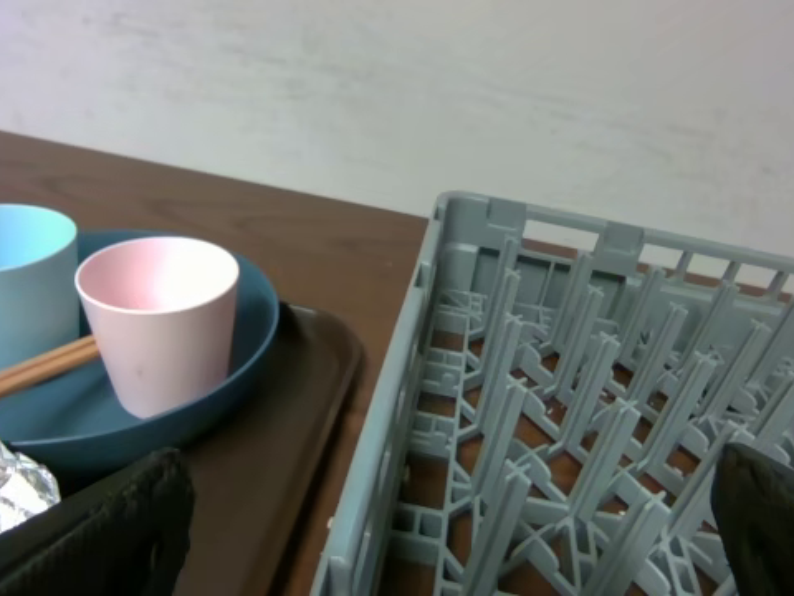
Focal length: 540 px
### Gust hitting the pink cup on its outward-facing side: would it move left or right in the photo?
right

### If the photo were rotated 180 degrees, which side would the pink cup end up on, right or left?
right

